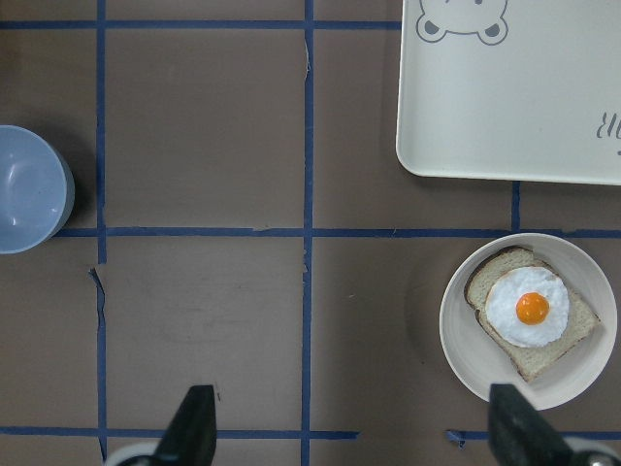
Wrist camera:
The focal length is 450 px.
The lateral correction needed for the plate seen at (x=477, y=359) is to the right.
The bread seen at (x=531, y=361) lies ahead of the gripper tips, along the gripper axis, by 337 mm.
Aligning the TCP with the bread seen at (x=531, y=361) requires a shift to the right.
